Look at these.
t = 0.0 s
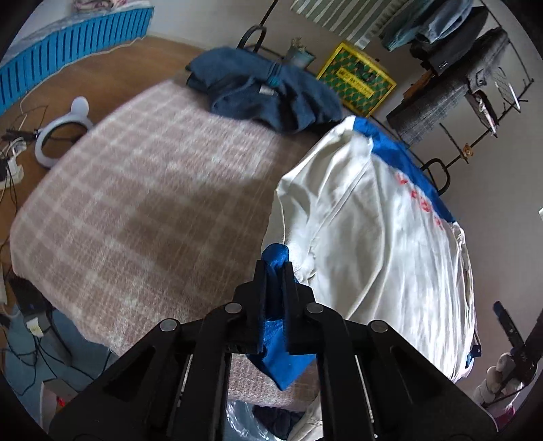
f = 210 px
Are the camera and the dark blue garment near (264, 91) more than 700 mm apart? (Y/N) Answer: N
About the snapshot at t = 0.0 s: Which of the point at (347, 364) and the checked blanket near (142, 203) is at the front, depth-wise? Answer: The point at (347, 364)
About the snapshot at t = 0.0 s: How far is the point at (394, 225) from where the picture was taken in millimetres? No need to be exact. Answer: Around 307 mm
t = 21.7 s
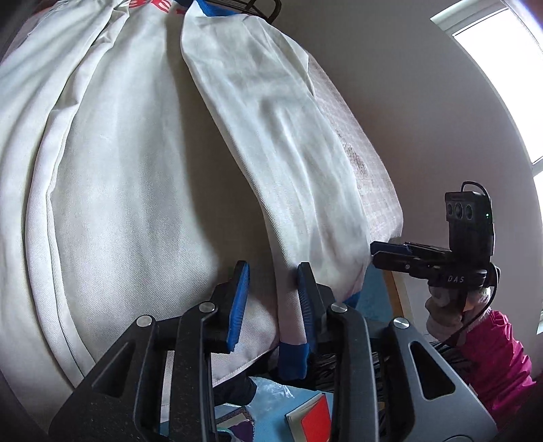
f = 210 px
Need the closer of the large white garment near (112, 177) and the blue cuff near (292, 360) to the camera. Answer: The large white garment
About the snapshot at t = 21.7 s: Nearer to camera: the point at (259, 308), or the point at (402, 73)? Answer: The point at (259, 308)
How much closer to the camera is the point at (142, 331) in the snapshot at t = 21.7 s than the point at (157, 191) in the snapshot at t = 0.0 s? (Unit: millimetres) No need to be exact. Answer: 138 mm
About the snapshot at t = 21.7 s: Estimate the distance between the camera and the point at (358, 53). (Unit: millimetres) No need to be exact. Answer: Around 854 mm
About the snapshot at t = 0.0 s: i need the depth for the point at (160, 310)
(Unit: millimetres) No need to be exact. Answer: Around 141 mm
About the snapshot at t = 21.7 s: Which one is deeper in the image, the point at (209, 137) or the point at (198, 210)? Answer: The point at (209, 137)
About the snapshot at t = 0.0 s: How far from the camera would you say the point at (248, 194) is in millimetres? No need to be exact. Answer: Around 247 mm
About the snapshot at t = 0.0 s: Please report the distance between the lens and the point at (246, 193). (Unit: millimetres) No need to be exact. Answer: Around 246 mm
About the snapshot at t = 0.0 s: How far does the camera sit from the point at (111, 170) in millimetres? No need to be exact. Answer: Around 179 mm
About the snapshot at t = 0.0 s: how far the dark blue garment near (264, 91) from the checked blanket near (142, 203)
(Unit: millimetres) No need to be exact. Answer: Around 271 mm
